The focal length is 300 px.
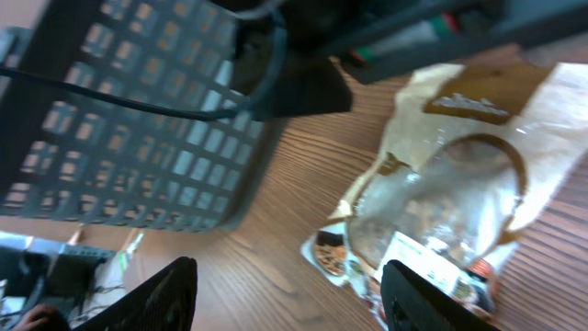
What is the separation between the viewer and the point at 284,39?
10.8cm

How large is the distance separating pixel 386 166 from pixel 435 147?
50 mm

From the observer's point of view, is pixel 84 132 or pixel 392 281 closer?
pixel 392 281

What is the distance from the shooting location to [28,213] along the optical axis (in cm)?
24.5

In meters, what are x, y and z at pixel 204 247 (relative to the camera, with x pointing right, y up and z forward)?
(-0.135, -0.130, 0.463)

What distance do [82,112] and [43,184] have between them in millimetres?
68

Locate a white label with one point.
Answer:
(414, 262)

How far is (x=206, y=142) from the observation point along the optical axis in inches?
13.18

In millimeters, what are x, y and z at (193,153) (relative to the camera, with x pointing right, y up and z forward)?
(-108, 12, 328)

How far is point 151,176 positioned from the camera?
0.306m

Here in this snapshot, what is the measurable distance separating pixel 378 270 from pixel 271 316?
6.11 inches

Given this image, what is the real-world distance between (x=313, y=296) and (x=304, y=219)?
82 millimetres

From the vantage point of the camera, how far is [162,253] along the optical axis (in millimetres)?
561

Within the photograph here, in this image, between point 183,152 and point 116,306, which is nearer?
point 116,306

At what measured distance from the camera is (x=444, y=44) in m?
0.089

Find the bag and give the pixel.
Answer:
[441, 192]

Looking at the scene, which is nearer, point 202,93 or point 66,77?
point 66,77

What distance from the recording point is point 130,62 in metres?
0.265

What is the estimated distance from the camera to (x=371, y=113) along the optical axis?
323 mm
